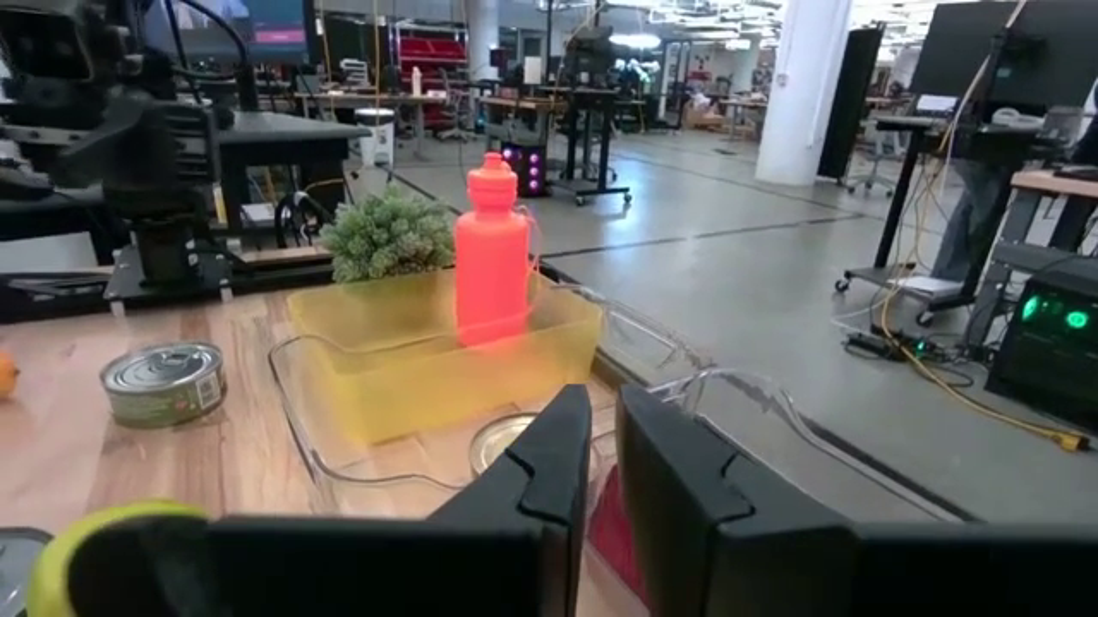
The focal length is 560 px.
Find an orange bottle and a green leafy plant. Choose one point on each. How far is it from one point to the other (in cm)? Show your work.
Orange bottle: pixel (493, 228), depth ~ 52.7 cm
Green leafy plant: pixel (386, 239), depth ~ 57.5 cm
Difference in the image plane ~ 11.5 cm
Depth difference = 57.5 - 52.7 = 4.8 cm
Total distance = sqrt(difference in the image plane**2 + depth difference**2) = sqrt(11.5**2 + 4.8**2) = 12.5 cm
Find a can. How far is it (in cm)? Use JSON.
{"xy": [165, 379], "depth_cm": 44.3}
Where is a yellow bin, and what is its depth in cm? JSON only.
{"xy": [405, 383], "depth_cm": 42.6}
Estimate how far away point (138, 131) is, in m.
0.369
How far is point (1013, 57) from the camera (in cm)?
248.1
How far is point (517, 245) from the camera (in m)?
0.538
